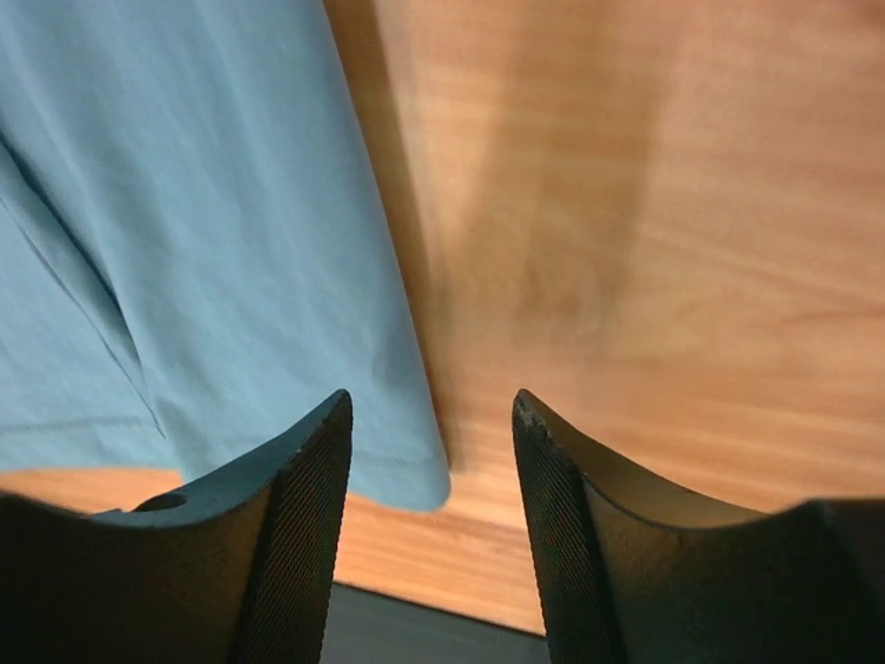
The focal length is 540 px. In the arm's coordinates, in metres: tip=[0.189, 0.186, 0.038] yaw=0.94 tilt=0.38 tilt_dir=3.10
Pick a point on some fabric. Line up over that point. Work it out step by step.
Fabric: at (201, 282)
Spot straight below the gripper: (449, 356)
Gap right in the picture ≈ -0.082 m
Gap up in the picture ≈ 0.018 m
Picture right, in the arm's axes = (cos(yaw), sin(yaw)) = (cos(0.94), sin(0.94)) = (0.590, 0.808)
Picture up, in the arm's axes = (-sin(yaw), cos(yaw)) = (-0.808, 0.590)
Move = gap right × picture right + gap up × picture up = -0.082 × (0.590, 0.808) + 0.018 × (-0.808, 0.590) = (-0.063, -0.056) m
Target = tip + move = (0.189, 0.186) + (-0.063, -0.056) = (0.126, 0.130) m
Distance to move = √((-0.063)² + (-0.056)²) = 0.084 m
Already lined up (within 0.02 m)? 0.084 ≥ 0.02, so no
